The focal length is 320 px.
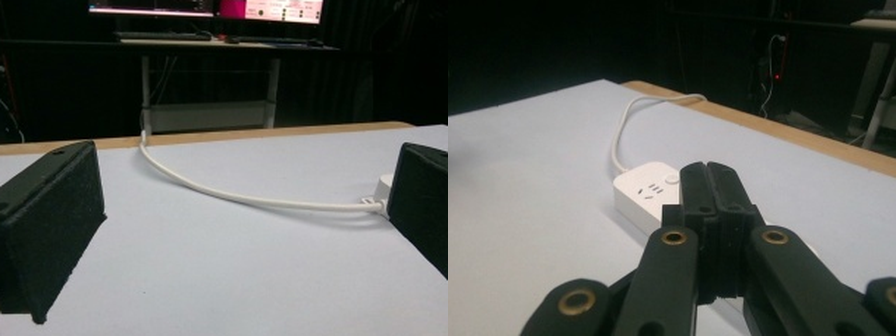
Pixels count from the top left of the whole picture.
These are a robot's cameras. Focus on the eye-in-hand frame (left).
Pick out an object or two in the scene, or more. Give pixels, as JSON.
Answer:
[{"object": "cable", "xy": [241, 198]}]

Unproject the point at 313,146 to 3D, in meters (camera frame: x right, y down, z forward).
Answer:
(0.136, -0.033, 0.487)

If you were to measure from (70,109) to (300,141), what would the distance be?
1.784m

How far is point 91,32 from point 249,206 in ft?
6.221

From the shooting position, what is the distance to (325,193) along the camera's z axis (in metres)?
0.347

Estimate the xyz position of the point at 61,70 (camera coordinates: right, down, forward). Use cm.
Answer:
(-94.1, -55.9, 182.5)

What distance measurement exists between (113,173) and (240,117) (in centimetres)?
177.2

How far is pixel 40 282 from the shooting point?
0.068m

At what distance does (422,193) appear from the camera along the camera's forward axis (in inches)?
3.52

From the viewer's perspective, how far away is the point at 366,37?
2.261 m

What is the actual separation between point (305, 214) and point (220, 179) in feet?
0.348

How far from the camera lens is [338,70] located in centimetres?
220.4

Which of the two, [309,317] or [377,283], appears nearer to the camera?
[309,317]

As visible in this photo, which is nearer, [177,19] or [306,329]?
[306,329]

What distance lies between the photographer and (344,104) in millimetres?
2317

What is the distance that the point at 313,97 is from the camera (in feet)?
7.337

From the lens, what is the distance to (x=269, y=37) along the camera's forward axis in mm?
1928

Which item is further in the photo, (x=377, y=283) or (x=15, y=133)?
(x=15, y=133)
